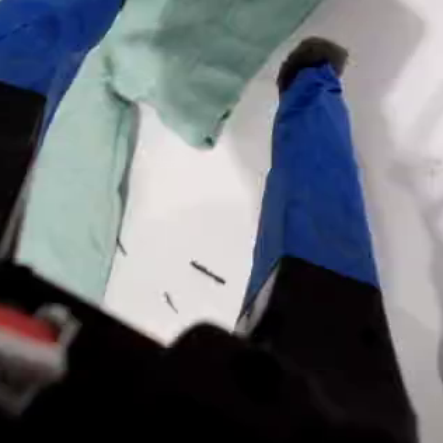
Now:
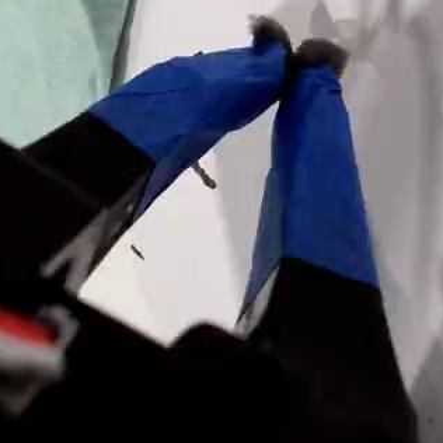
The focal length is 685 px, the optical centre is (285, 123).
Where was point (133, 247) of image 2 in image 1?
hidden
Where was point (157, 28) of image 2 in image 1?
[146, 182]
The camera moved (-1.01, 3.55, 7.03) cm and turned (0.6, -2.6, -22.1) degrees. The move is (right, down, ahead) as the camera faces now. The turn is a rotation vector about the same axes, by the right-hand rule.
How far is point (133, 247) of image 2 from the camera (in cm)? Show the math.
In image 1: hidden, so can't triangulate
Depth ≈ 24.4 cm
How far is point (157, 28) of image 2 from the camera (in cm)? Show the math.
In image 1: (146, 182)
Lens distortion: small
Without the rotation = (146, 182) rotated by (-0.6, 2.6, 22.1) degrees = (164, 138)
Shift in y = 138 − 28 = 110 px
Pixels from centre = 138 − 123 = 15 px
Depth = (focal length × move down − pixels from centre × move ahead) / shift = (685 × 3.55 − 15 × 7.03) / 110 = (2431.75 − 105.45) / 110 = 2326.3 / 110 = 21.1 cm
